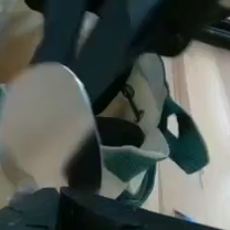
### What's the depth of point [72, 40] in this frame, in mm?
107

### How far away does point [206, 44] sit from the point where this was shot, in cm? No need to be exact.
62

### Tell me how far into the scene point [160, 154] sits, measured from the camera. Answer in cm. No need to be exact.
17

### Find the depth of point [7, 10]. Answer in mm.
260

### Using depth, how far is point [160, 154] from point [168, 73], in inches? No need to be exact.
14

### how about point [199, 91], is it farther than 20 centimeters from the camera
Yes

